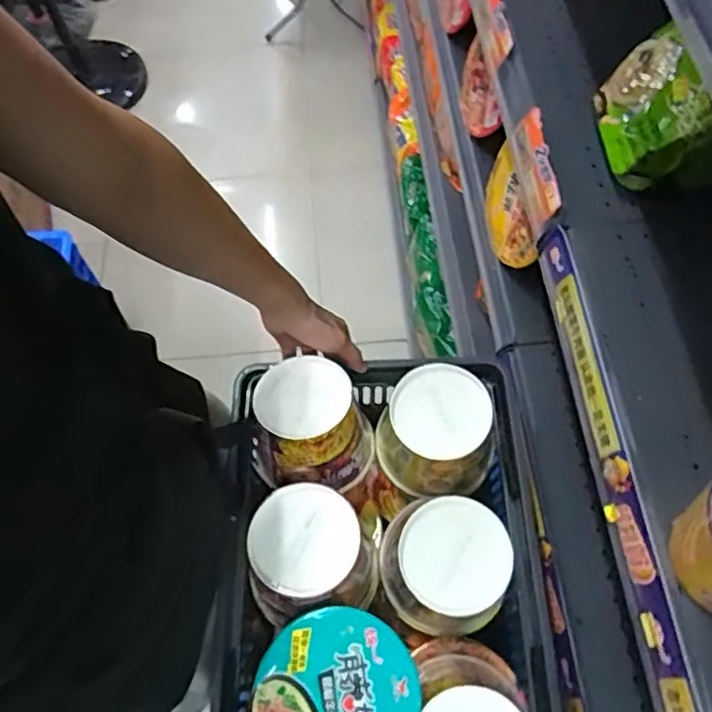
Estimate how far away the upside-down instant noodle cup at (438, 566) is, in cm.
60.5
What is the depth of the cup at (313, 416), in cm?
67.4
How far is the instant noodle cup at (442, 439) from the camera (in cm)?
66.4
